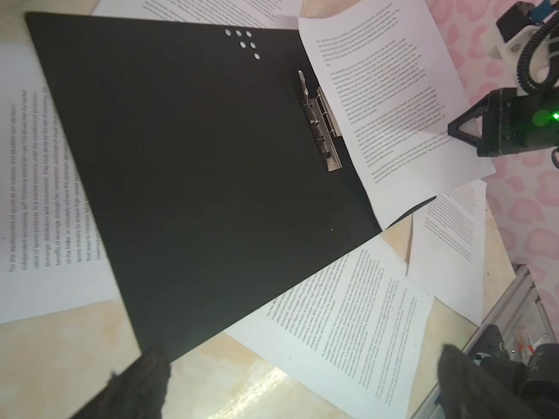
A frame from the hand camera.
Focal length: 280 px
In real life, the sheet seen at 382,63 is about 29 centimeters long.
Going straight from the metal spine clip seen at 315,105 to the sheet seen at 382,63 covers 12 centimeters.
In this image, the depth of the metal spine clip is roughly 40 centimeters.
